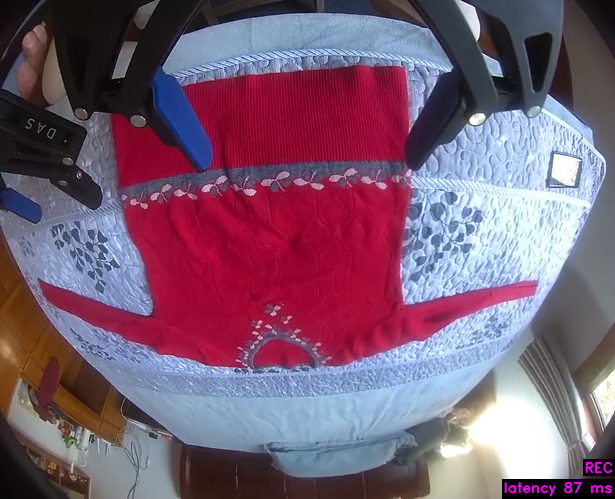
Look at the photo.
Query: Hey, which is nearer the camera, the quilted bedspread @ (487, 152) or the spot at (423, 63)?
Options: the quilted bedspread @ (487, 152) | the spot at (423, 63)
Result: the spot at (423, 63)
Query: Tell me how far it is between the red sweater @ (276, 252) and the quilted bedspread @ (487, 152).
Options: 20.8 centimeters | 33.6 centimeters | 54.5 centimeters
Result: 33.6 centimeters
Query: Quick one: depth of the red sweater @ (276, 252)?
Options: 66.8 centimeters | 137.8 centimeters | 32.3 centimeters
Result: 32.3 centimeters
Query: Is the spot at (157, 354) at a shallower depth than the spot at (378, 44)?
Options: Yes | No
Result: No
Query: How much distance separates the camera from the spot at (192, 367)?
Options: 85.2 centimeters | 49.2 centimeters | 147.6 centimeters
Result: 49.2 centimeters
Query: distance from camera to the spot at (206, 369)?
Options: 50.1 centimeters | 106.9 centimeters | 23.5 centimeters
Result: 50.1 centimeters
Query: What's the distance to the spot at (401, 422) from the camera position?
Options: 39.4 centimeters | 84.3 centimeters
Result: 84.3 centimeters
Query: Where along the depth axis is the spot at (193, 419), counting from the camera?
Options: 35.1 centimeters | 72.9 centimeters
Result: 72.9 centimeters
